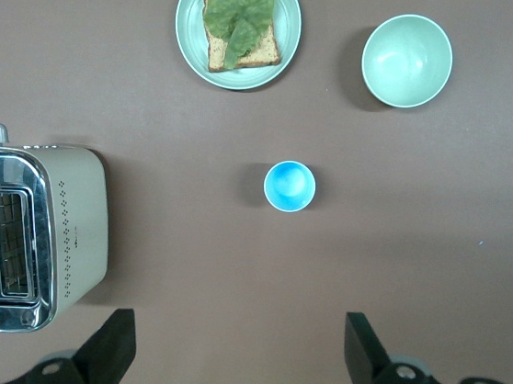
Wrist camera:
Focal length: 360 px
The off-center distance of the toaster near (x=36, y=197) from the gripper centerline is 28.1 cm left.
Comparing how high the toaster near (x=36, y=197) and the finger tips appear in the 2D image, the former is higher.
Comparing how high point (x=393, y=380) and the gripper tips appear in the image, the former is lower.
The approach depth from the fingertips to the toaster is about 29.3 cm.
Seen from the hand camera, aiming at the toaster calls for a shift up.
